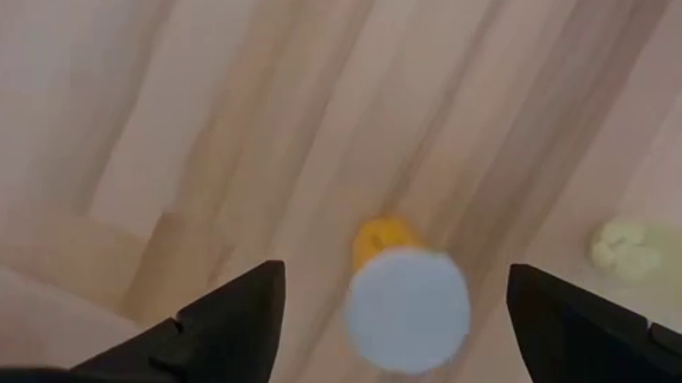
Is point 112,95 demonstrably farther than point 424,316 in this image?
Yes

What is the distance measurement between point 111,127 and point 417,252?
10.9 centimetres

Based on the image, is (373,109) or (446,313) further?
(373,109)

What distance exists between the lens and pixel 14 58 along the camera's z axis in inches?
5.71

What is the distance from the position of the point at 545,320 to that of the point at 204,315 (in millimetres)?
64

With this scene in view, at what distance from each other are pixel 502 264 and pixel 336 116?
0.076 metres

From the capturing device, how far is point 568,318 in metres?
0.078

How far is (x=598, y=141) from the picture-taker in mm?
149

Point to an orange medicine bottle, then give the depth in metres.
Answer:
(405, 308), 0.092 metres

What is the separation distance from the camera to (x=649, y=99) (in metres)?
0.147

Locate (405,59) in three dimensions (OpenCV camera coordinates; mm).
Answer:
(21, -42, 145)

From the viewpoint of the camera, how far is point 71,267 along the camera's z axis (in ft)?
0.500

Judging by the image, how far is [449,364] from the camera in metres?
0.157

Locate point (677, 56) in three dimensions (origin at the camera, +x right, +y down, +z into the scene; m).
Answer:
(0.112, -0.045, 0.146)

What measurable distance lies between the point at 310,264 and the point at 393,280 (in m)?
0.065

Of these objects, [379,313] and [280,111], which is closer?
[379,313]

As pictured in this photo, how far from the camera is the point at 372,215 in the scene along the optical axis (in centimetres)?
15.1

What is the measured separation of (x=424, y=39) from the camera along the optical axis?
0.475ft
